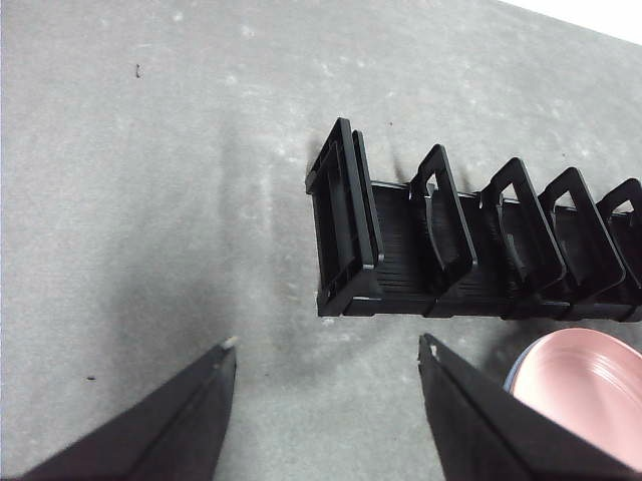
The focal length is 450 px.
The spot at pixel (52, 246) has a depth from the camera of 29.0 cm.
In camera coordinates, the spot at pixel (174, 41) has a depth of 41.5 cm.
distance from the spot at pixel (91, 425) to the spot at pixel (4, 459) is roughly 4.2 cm
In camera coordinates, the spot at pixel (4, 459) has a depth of 22.9 cm.
